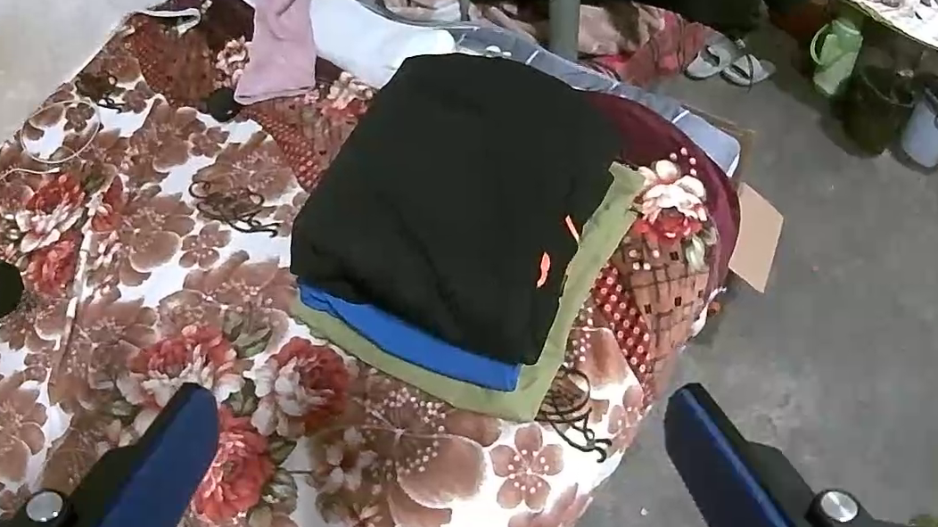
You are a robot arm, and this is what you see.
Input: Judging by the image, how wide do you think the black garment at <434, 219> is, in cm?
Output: 26.7
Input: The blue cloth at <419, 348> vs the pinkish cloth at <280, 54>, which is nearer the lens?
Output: blue cloth
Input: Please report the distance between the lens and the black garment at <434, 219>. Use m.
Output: 0.518
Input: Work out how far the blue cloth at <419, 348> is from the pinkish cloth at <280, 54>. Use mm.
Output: 755
